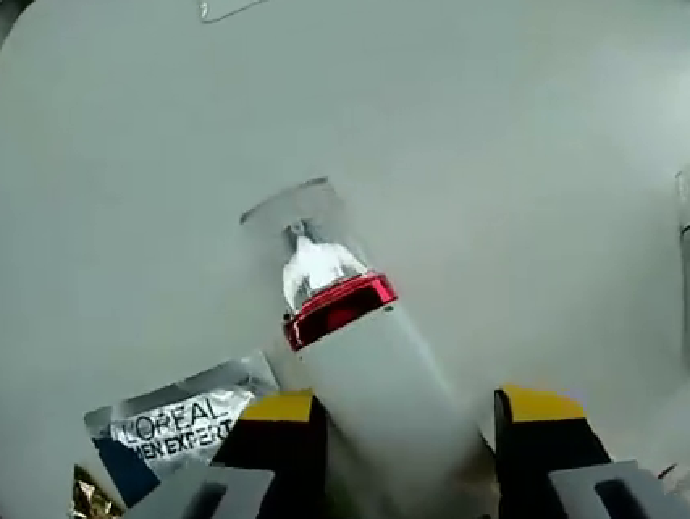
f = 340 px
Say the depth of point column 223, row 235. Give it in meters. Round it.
0.16 meters.
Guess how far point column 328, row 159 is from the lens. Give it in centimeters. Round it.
17 centimeters.
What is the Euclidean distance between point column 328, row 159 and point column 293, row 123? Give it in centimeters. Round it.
3 centimeters.
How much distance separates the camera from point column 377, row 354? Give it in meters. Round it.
0.10 meters.
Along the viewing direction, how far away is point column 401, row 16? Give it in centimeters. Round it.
19 centimeters.
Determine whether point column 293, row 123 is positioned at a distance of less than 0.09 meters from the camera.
No.
